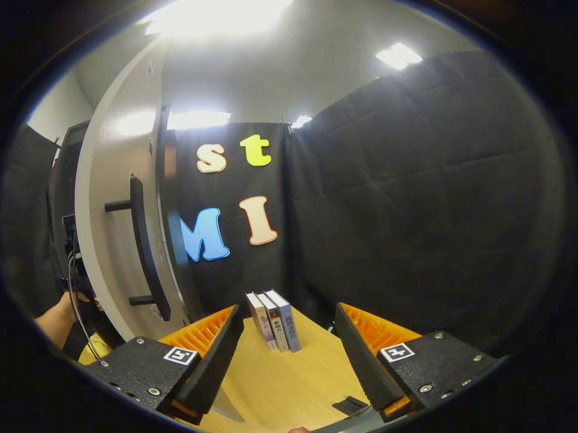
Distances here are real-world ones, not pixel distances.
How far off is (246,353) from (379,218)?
2.563 ft

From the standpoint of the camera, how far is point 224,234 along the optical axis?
908 millimetres

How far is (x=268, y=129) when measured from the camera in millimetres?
1129

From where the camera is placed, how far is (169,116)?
1.364ft

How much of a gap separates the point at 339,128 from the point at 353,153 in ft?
0.579

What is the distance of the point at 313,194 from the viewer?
99.0 cm

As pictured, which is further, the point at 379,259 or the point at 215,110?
the point at 215,110

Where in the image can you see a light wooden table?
(292, 379)

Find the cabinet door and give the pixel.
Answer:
[111, 228]

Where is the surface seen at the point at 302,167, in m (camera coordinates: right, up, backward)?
(0.076, 0.313, -1.041)

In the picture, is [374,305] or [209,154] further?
[209,154]

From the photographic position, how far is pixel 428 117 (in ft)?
1.530

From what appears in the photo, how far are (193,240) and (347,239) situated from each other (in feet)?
2.401

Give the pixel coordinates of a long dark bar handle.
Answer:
(141, 246)

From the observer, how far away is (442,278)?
470 mm

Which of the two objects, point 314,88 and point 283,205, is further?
point 314,88

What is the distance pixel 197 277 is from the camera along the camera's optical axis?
0.823 metres

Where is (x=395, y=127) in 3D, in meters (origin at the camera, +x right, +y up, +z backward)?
(0.418, 0.400, -0.588)

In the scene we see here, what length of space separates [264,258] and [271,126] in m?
0.946

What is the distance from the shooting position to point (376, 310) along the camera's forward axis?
68.8 cm
